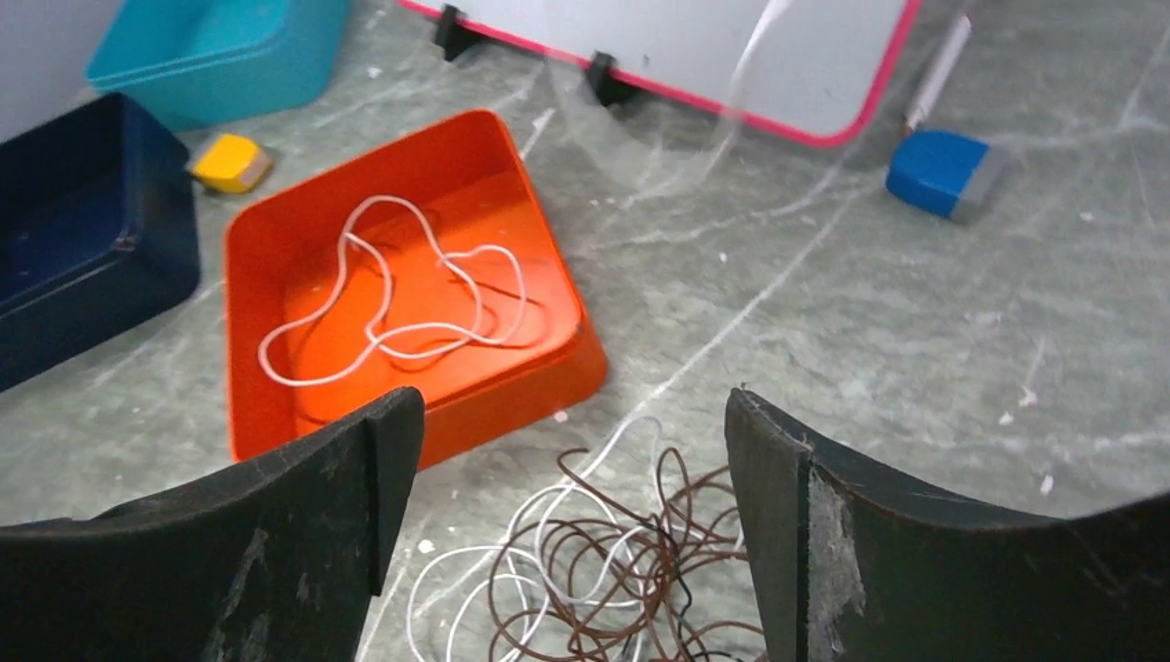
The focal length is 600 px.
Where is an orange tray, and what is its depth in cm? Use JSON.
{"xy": [493, 389], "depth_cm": 28.3}
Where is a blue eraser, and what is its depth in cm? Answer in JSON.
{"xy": [944, 166], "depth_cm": 32.4}
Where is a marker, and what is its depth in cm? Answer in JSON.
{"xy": [948, 54], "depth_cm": 37.6}
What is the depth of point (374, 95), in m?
0.489
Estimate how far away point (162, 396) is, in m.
0.385
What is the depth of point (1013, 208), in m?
0.327
